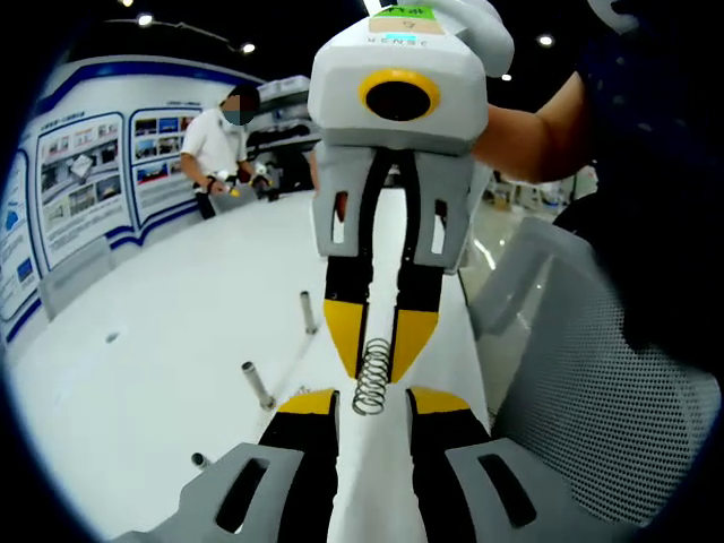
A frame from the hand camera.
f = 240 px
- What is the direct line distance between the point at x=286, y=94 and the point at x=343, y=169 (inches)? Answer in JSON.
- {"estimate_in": 108.9}
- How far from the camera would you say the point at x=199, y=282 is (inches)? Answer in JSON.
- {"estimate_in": 16.9}
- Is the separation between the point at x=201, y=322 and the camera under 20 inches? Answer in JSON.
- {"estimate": true}
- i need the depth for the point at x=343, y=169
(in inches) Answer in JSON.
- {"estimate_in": 4.4}
